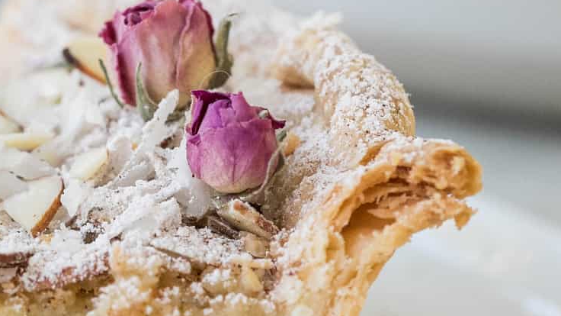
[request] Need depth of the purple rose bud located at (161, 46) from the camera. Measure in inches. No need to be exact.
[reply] The camera is 13 inches from the purple rose bud located at (161, 46).
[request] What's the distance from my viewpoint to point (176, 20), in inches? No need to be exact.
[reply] 13 inches from the camera.
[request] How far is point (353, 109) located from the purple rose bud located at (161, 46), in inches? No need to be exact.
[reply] Best guess: 1 inch.
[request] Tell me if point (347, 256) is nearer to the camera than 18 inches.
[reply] yes
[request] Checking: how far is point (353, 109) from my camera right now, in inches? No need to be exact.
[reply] It's 13 inches away.
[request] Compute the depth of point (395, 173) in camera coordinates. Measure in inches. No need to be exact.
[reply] Maybe 12 inches.
